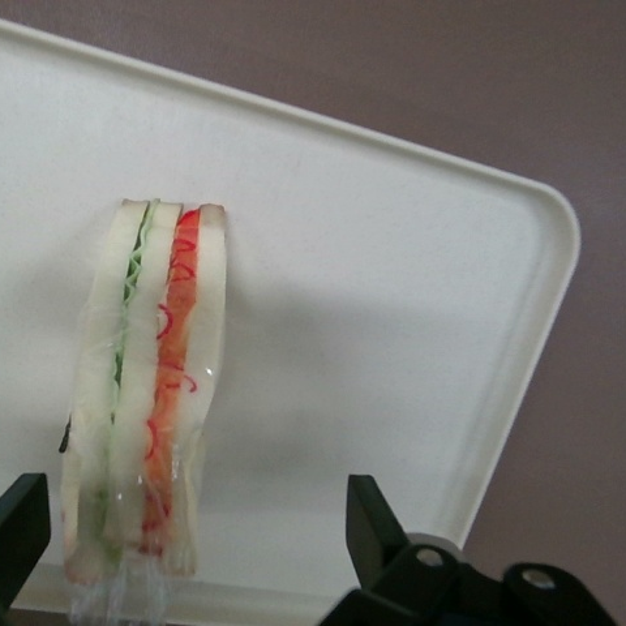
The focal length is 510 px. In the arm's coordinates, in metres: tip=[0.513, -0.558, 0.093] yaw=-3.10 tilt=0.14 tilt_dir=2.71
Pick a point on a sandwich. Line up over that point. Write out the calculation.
Sandwich: at (148, 393)
Where the gripper would land: (199, 459)
Gap right in the image: about -0.017 m
Gap up in the image: about 0.024 m
Image right, in the arm's axes = (cos(yaw), sin(yaw)) = (cos(-3.10), sin(-3.10)) = (-0.999, -0.042)
Image up, in the arm's axes = (-sin(yaw), cos(yaw)) = (0.042, -0.999)
Move = gap right * image right + gap up * image up = -0.017 * (-0.999, -0.042) + 0.024 * (0.042, -0.999) = (0.018, -0.023) m
New position = tip + move = (0.513, -0.558) + (0.018, -0.023) = (0.531, -0.581) m
Length of the move = sqrt(0.018^2 + (-0.023)^2) = 0.029 m
Lined up to begin with (within 0.02 m)? 0.029 >= 0.02, so no
